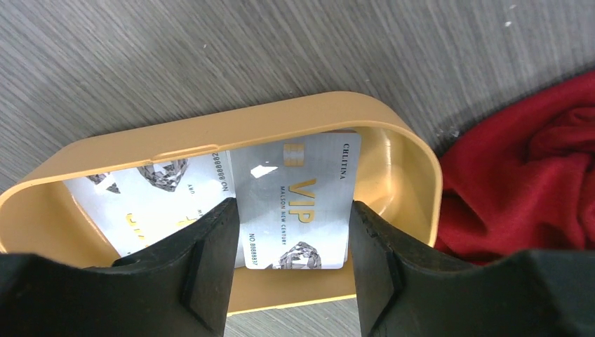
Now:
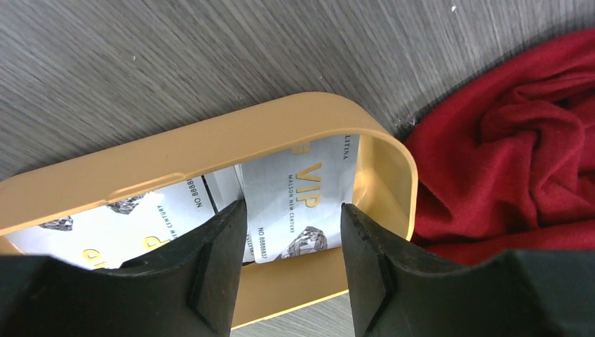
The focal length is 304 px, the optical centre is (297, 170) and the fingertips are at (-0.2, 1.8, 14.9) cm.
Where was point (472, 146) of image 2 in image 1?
[518, 164]
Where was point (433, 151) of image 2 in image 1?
[474, 164]
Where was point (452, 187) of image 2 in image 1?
[490, 201]
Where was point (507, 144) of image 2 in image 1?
[556, 163]
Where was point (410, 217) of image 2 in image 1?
[432, 223]
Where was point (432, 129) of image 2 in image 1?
[475, 142]
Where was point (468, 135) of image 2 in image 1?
[514, 154]
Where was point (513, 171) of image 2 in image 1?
[560, 192]
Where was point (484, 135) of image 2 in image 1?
[532, 154]
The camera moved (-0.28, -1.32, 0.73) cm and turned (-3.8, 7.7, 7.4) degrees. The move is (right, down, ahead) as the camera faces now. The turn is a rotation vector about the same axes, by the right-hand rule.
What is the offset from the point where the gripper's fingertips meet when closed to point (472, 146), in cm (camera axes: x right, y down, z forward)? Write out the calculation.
In image 1: (518, 164)
Lens distortion: small
Without the rotation = (518, 164) rotated by (3.8, -7.7, -7.4) degrees = (458, 121)
Disparity in y = 121 - 146 = -25 px
Pixels from centre = 121 - 170 = -49 px
Depth = (focal length × move down - pixels from centre × move ahead) / disparity = (304 × (-1.32) - (-49) × 0.73) / (-25) = (-401.28 - (-35.77)) / (-25) = -365.51 / (-25) = 14.6 cm
Right of the camera = (x - centre x) × depth / focal length = (472 - 297) × 14.6 / 304 = 8.4 cm
Down from the camera = (y - centre y) × depth / focal length = (146 - 170) × 14.6 / 304 = -1.2 cm
From the fingertips = (right, down, depth) - fingertips = (8.4, -1.2, 14.6) - (-0.2, 1.8, 14.9) = (8.6, -3.0, -0.3) cm
Between the fingers? no
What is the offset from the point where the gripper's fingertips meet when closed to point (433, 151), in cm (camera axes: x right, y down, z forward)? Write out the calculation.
In image 1: (474, 164)
Lens distortion: small
Without the rotation = (474, 164) rotated by (3.8, -7.7, -7.4) degrees = (421, 126)
Disparity in y = 126 - 151 = -25 px
Pixels from centre = 126 - 170 = -44 px
Depth = (focal length × move down - pixels from centre × move ahead) / disparity = (304 × (-1.32) - (-44) × 0.73) / (-25) = (-401.28 - (-32.12)) / (-25) = -369.16 / (-25) = 14.8 cm
Right of the camera = (x - centre x) × depth / focal length = (433 - 297) × 14.8 / 304 = 6.6 cm
Down from the camera = (y - centre y) × depth / focal length = (151 - 170) × 14.8 / 304 = -0.9 cm
From the fingertips = (right, down, depth) - fingertips = (6.6, -0.9, 14.8) - (-0.2, 1.8, 14.9) = (6.8, -2.7, -0.1) cm
Between the fingers? no
